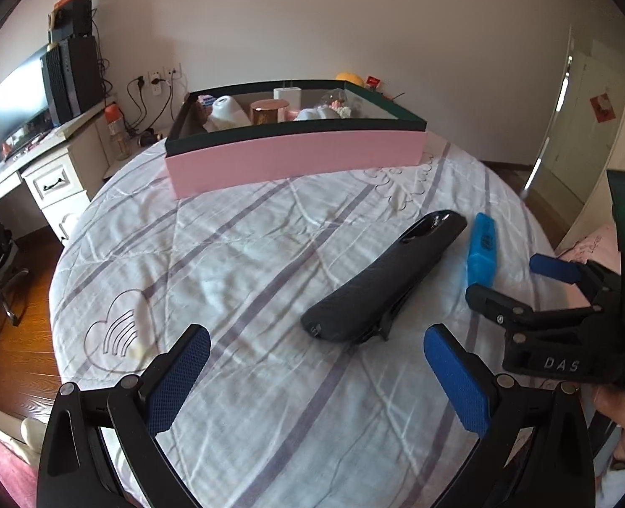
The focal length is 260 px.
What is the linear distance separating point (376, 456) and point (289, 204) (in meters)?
0.196

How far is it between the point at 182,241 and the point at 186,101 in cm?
25.3

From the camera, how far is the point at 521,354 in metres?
0.085

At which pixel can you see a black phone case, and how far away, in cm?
[384, 282], 13.2 cm

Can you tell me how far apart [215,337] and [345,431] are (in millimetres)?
86

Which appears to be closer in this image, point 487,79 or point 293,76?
point 293,76

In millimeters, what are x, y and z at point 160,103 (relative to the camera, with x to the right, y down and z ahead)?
(-766, -749, 971)

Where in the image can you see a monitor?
(23, 97)

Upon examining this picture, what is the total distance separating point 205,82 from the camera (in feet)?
3.274

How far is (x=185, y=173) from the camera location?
0.211 metres

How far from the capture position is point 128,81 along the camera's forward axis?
0.820 meters

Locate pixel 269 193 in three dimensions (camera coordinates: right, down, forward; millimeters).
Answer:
(-40, -55, 230)

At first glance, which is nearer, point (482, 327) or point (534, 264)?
point (482, 327)

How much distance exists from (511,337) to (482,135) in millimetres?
2352

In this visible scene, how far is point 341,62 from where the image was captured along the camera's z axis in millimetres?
1110

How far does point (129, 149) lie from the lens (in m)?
0.879

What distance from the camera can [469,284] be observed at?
0.534 ft

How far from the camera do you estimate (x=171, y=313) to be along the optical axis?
14.2 cm

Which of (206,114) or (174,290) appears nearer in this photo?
(174,290)
